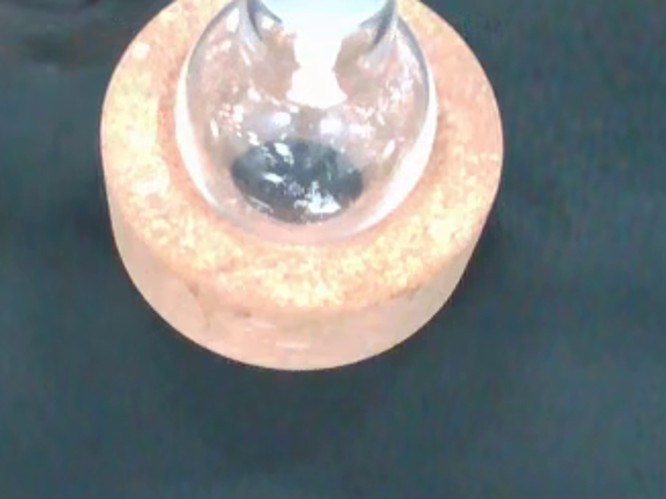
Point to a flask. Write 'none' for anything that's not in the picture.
305,123

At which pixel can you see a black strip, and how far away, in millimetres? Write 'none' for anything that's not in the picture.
none

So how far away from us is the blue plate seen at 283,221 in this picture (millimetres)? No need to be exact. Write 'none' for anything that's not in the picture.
none

